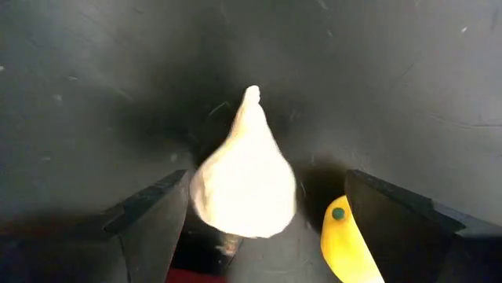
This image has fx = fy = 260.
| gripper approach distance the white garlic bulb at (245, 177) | 0.5 in |
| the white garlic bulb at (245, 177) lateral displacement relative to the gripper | left: 0.5 in |
